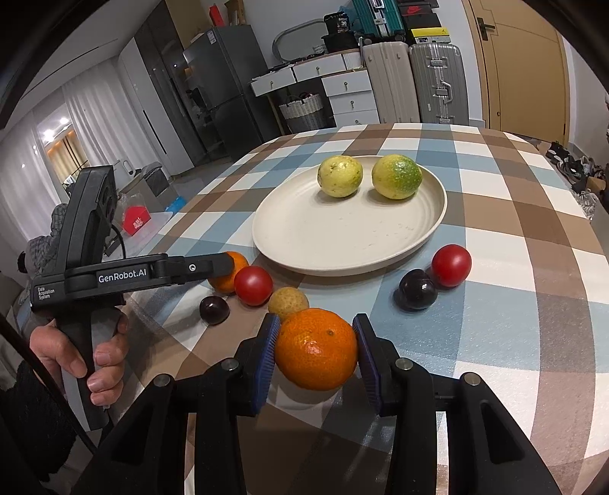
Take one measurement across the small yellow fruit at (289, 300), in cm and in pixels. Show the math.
Actual span: about 2.7 cm
Edges: (269, 311), (303, 293)
Span in the image = sqrt((303 - 269)^2 + (311 - 293)^2) = 38 px
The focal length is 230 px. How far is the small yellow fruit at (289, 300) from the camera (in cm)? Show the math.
Depth = focal length * actual span / span in the image = 230 * 2.7 / 38 = 16.3 cm
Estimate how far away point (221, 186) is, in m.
0.45
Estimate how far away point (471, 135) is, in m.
0.33
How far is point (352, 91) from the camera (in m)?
1.32
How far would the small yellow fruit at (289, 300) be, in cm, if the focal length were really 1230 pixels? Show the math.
Depth = focal length * actual span / span in the image = 1230 * 2.7 / 38 = 87.4 cm
